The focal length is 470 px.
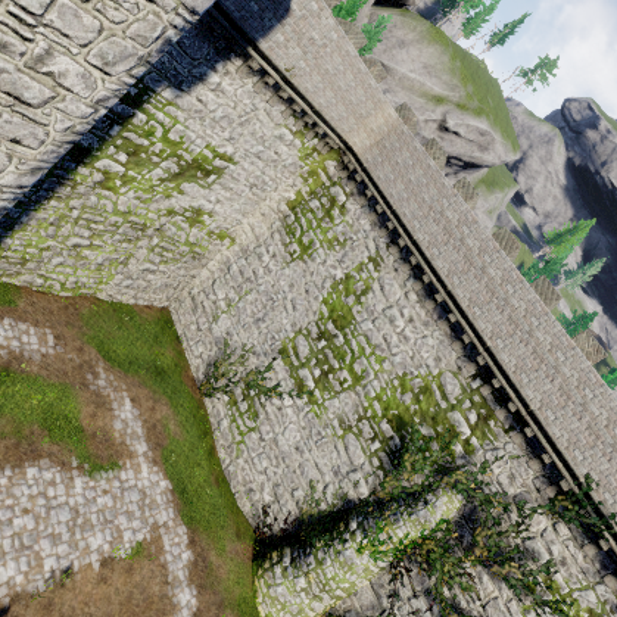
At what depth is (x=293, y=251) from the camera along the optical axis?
2331 centimetres

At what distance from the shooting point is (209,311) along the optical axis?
25357mm

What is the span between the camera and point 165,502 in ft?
63.7

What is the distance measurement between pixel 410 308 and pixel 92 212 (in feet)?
44.0

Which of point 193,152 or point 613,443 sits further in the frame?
point 193,152

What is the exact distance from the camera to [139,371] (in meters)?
21.9

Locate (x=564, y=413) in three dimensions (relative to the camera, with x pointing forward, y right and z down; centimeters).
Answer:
(1629, 907, 364)

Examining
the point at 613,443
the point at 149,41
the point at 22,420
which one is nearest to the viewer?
the point at 149,41

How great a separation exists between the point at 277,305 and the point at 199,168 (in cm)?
740

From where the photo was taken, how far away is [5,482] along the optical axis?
50.4 feet

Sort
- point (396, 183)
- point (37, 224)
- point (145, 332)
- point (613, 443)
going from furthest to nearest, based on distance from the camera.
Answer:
point (145, 332) > point (396, 183) > point (37, 224) > point (613, 443)

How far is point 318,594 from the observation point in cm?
1946

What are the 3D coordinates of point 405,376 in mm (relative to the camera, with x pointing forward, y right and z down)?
(19762, 4151, 2780)

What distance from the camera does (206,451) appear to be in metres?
22.8

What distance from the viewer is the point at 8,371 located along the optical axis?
17.0 meters

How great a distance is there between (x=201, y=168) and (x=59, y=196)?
5.37m

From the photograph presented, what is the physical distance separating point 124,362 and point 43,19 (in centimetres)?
1788

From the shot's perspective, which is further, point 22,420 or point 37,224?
point 37,224

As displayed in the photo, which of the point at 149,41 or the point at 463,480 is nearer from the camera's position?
the point at 149,41

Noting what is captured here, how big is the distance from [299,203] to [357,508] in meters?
14.2

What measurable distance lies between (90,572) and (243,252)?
48.2 ft

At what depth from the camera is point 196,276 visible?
84.7 feet

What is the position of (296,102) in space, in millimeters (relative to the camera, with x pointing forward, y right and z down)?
(18302, -413, -8255)
